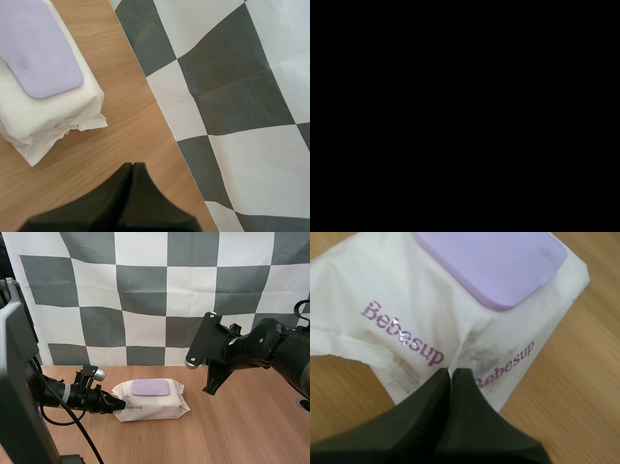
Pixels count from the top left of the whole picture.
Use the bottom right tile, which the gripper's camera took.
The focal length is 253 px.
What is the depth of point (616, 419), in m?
0.224
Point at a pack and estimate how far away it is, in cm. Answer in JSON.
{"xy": [401, 294], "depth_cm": 12.6}
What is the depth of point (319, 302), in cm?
12.2
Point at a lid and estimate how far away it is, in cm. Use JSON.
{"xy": [487, 249], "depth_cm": 15.2}
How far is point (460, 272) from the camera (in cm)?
13.2
